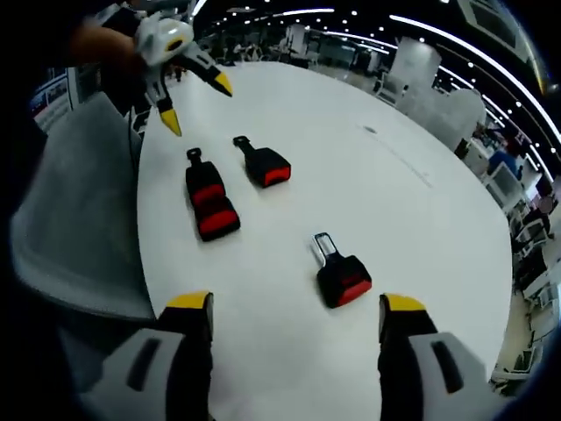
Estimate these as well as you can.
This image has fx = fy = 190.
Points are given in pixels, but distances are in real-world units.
Input: Checking: how far is pixel (333, 207) from pixel (140, 158)? No need to be exact. Spell it out.
Output: forty centimetres
Input: how far away is pixel (436, 190) from the camera in this shot
No need to be exact. Spell it out.
Output: thirty-six centimetres
Input: Looking at this photo, what's the depth of pixel (333, 207)? No need to be exact. Spell it out.
Output: twenty-seven centimetres
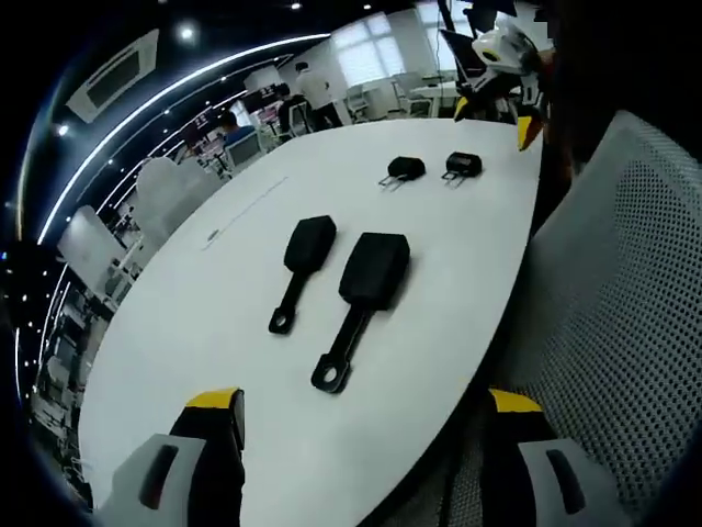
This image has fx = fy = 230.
Input: Checking: how far is pixel (353, 337) from pixel (184, 320)? No need to be exact. Spell it out.
Output: twenty-nine centimetres
Input: how far away is pixel (466, 165) from the camera in this shot
No need to be exact. Spell it out.
Output: twenty-seven centimetres
Input: Looking at this photo, what's the depth of pixel (485, 203)? No need to be exact. Spell it out.
Output: twenty-three centimetres
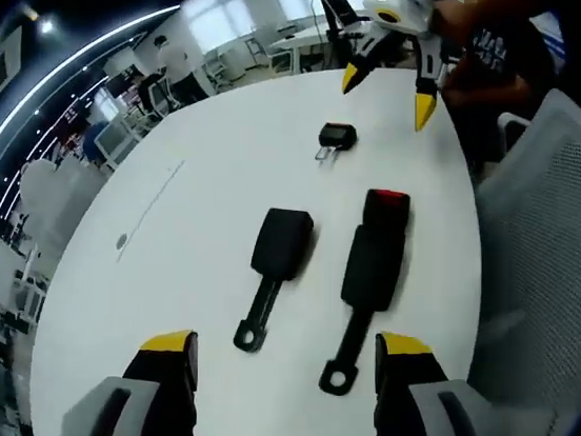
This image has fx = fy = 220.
Input: Checking: how far is pixel (123, 317) from pixel (257, 374)? No need to be exact. Spell it out.
Output: twenty-four centimetres
Input: how far away is pixel (427, 85) from the camera in this shot
No need to be exact. Spell it out.
Output: nineteen centimetres
Input: Looking at this photo, what's the depth of pixel (359, 172)? No need to be exact. Spell it out.
Output: twenty-eight centimetres
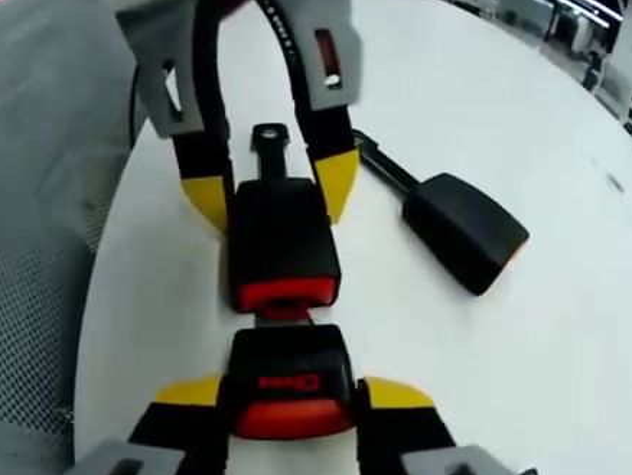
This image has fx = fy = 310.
Input: Checking: how far is pixel (175, 189) from pixel (413, 315)? No need to be exact. Spell it out.
Output: seventeen centimetres
Input: how far away is pixel (198, 42) from the camera in this shot
No need to be exact. Spell it out.
Output: ten centimetres
Input: Looking at this photo, what's the depth of pixel (371, 97)? No need to be exact. Spell it out.
Output: thirty centimetres
